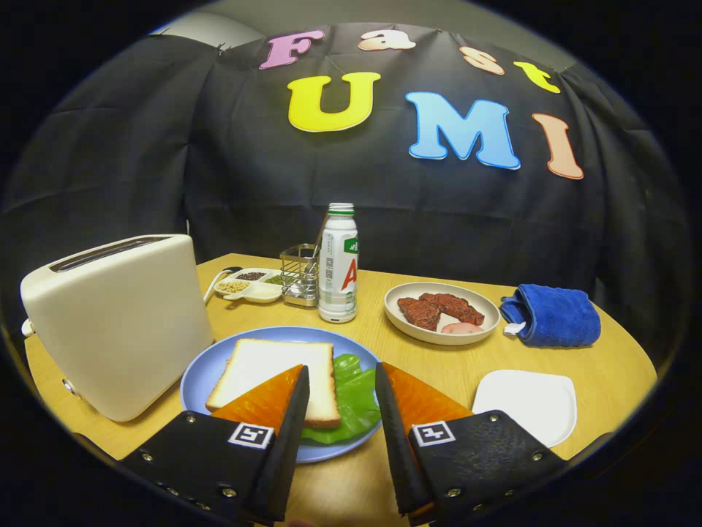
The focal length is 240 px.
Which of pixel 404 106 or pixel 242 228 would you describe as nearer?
pixel 404 106

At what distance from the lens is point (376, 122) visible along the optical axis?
60.2 centimetres

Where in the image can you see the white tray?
(525, 402)

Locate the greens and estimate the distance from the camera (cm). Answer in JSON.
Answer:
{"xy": [355, 399], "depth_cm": 17.3}

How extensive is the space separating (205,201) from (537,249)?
1.192 m

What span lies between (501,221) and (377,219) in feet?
1.241

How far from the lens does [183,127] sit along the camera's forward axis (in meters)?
0.649

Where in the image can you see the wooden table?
(601, 363)

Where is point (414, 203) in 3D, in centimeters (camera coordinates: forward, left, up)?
(64.7, -18.0, 19.8)

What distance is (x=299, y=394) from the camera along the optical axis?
10.5 cm

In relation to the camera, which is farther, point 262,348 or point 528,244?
point 528,244

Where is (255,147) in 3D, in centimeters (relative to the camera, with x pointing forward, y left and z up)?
(67.9, 31.9, 45.6)

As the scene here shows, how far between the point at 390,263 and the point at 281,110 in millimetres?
701

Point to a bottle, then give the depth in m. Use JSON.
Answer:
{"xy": [338, 266], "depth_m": 0.355}

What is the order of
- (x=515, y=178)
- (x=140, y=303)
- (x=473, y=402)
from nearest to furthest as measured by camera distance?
(x=140, y=303) → (x=473, y=402) → (x=515, y=178)

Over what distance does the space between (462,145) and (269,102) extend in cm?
66.7

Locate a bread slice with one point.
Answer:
(273, 373)

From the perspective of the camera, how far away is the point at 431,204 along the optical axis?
0.639 meters

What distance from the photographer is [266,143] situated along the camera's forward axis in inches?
26.40

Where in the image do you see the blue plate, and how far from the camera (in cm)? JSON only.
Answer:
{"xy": [203, 380], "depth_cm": 18.8}

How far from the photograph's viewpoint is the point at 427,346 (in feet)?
1.048

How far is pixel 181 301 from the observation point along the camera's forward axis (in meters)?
0.211

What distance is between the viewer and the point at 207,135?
2.268ft
